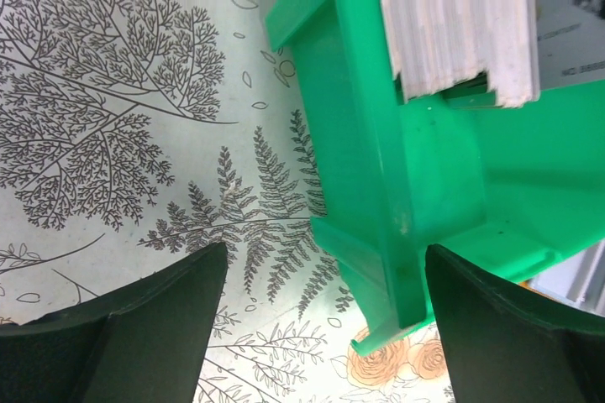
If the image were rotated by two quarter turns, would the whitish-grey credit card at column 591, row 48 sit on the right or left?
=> left
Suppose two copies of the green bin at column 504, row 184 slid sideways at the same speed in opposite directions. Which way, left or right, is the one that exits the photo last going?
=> left
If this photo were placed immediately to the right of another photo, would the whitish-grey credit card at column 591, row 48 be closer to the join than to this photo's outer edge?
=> no
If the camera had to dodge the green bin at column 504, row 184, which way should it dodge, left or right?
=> left
